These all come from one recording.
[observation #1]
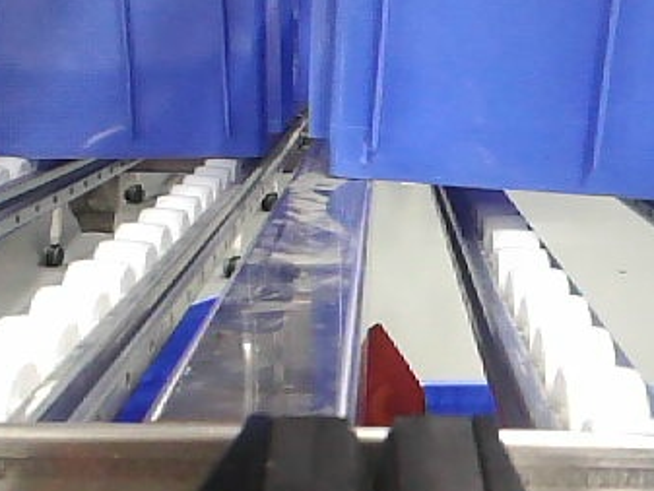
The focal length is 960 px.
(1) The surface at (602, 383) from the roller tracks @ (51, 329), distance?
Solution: Roughly 18.4 cm.
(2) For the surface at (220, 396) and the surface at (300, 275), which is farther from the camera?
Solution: The surface at (300, 275).
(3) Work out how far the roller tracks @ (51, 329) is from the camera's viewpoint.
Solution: Roughly 33.6 cm.
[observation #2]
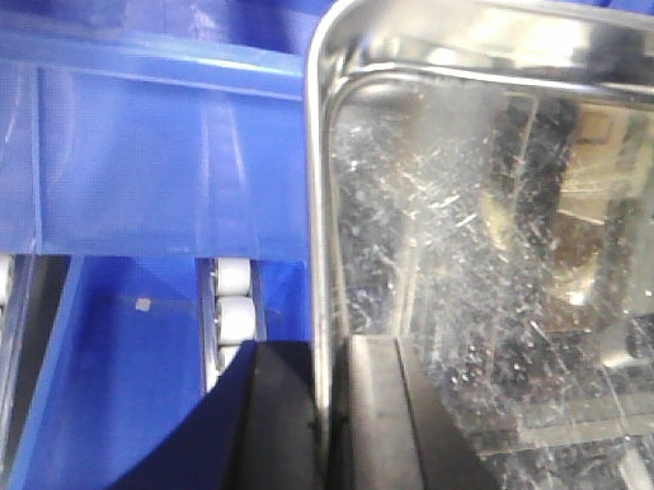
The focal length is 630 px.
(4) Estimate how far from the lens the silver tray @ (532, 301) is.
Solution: Roughly 17.2 cm.
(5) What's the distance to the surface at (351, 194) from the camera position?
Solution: Roughly 16.5 cm.
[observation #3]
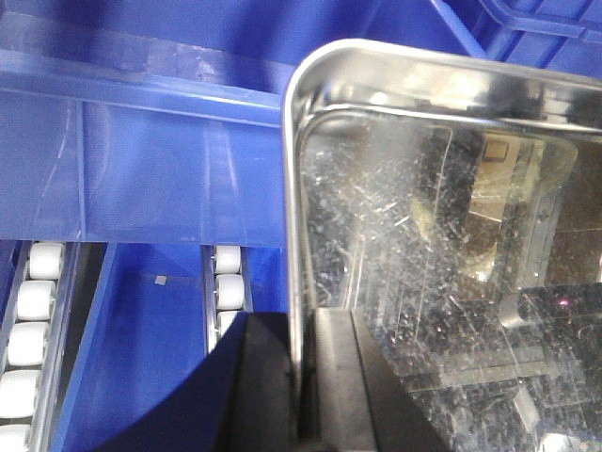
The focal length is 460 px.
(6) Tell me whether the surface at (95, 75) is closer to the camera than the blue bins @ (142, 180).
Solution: Yes.
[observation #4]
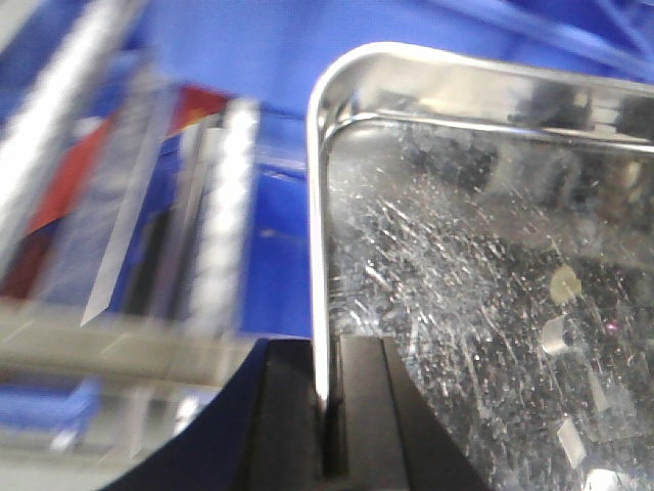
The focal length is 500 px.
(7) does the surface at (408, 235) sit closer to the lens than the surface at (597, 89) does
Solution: Yes.
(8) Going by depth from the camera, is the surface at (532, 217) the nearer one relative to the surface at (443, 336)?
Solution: No.
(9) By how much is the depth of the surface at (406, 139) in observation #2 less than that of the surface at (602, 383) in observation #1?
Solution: 11.9 cm.
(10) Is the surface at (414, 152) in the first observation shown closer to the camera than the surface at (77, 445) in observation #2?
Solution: Yes.
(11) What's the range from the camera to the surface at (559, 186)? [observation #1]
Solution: Roughly 44.6 cm.
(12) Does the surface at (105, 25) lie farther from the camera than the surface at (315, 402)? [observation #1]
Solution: Yes.
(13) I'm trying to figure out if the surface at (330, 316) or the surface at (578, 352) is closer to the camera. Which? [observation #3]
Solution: The surface at (330, 316).
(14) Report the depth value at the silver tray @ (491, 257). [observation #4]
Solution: Roughly 18.4 cm.
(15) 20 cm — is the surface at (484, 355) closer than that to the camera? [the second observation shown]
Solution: Yes.
